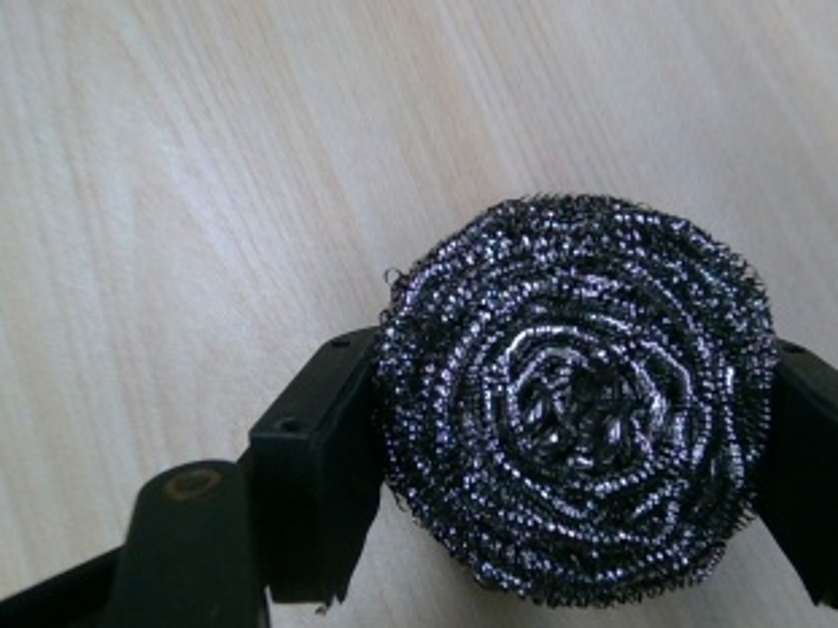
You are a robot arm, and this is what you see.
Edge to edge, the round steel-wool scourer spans 4.5 centimetres.
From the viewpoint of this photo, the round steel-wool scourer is 6.6 centimetres away.
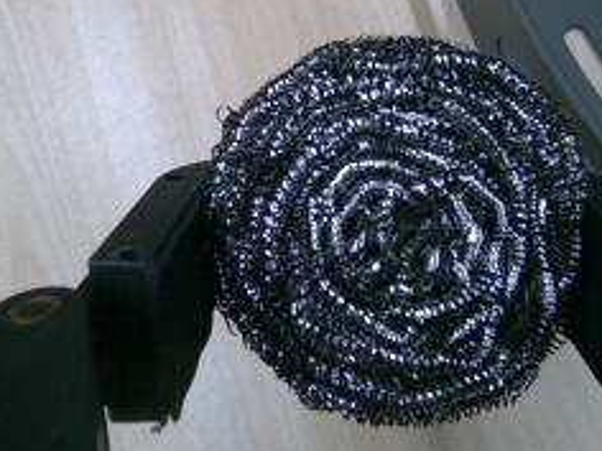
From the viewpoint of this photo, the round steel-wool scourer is 6.6 centimetres away.
